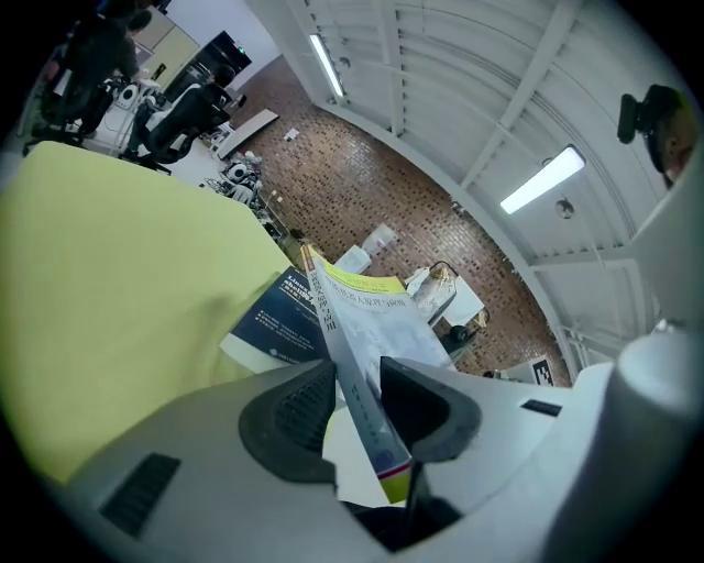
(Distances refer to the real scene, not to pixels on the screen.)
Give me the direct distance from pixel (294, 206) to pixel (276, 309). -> About 10.2 feet
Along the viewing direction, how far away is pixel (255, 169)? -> About 9.6 feet
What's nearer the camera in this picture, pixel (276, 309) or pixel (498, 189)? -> Pixel (276, 309)
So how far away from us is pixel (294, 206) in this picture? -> About 9.3 feet
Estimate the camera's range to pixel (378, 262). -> About 8.4 feet
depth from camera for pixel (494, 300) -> About 7.1 feet
